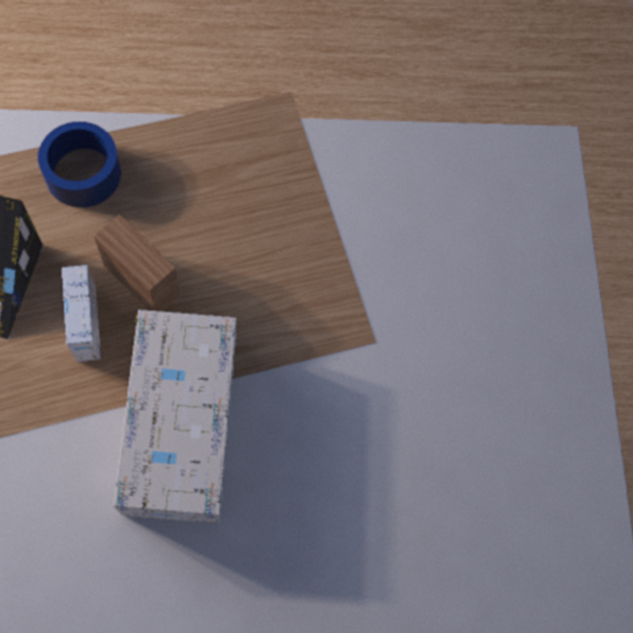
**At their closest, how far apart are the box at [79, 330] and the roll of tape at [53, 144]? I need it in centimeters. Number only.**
11.2

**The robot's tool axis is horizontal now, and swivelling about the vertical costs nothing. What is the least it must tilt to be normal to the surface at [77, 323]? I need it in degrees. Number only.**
90

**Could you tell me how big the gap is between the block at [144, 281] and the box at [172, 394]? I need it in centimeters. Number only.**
2.2

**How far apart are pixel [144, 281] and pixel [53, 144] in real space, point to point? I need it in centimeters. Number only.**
24.8

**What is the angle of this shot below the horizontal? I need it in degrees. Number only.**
69

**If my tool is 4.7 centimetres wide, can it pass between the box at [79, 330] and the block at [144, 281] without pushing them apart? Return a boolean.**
False

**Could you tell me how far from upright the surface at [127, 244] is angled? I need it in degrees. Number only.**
90

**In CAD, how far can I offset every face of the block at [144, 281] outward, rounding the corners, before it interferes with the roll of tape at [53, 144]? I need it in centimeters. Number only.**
7.1

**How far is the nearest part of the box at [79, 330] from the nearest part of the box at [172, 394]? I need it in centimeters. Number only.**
4.9

